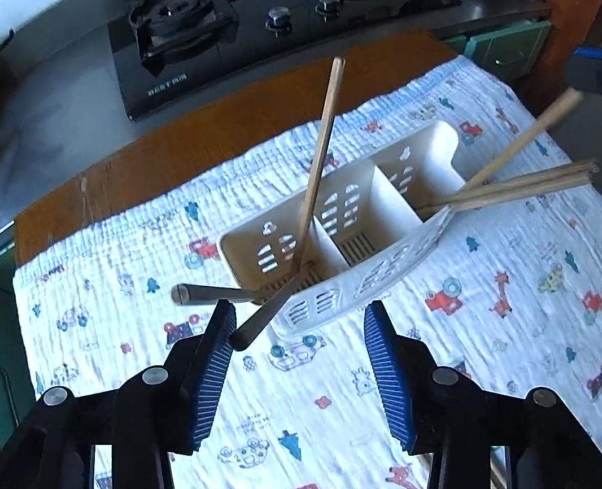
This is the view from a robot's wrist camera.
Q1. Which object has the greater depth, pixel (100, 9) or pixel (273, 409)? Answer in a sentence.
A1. Measured from the camera, the farther of pixel (100, 9) and pixel (273, 409) is pixel (100, 9).

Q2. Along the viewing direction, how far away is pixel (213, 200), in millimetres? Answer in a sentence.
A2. The range from the camera to pixel (213, 200) is 394 mm.

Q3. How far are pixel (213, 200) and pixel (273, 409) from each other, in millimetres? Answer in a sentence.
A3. Measured in 3D, the distance from pixel (213, 200) to pixel (273, 409) is 238 mm.

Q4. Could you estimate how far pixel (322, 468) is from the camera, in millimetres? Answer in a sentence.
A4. Pixel (322, 468) sits 275 mm from the camera.

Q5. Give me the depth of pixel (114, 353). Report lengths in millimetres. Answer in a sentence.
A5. As far as I can tell, pixel (114, 353) is 329 mm from the camera.

